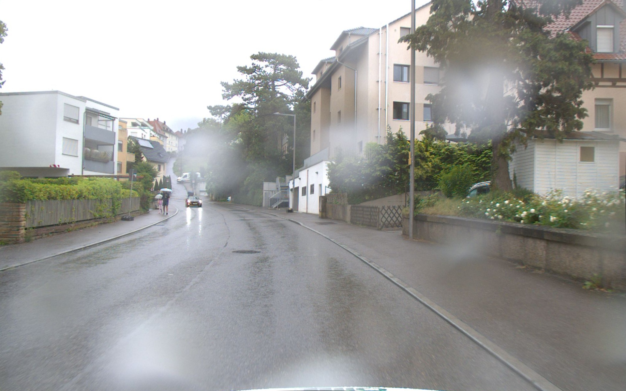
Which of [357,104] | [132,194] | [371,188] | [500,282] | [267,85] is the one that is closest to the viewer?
[500,282]

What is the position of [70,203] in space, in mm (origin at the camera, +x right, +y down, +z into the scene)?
(-9053, 402, 19261)

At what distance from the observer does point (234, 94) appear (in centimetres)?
6729

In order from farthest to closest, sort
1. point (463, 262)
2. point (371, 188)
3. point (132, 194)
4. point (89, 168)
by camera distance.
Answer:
point (89, 168), point (132, 194), point (371, 188), point (463, 262)

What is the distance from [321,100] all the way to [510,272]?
43.7 metres

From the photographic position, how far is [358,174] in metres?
27.8

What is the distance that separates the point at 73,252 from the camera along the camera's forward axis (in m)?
14.0

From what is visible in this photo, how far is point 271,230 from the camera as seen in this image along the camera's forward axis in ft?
76.9

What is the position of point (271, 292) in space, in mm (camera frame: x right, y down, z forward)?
(-750, 1522, 8405)

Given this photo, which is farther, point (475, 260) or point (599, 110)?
point (599, 110)

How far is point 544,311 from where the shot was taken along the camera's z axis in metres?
6.63

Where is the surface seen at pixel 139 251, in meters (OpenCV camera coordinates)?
(-4.86, 1.54, 14.29)

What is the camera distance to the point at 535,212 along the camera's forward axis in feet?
34.8

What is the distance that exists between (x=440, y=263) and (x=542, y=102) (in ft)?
26.3

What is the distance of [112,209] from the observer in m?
25.8

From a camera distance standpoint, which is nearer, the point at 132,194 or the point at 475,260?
the point at 475,260

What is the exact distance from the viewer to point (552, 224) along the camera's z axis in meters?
9.87

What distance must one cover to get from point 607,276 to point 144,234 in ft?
55.5

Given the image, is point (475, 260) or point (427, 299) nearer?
point (427, 299)

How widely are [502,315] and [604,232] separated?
2752mm

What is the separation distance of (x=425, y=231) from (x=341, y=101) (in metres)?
28.7

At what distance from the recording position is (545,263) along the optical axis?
961cm

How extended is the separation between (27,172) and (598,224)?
160ft
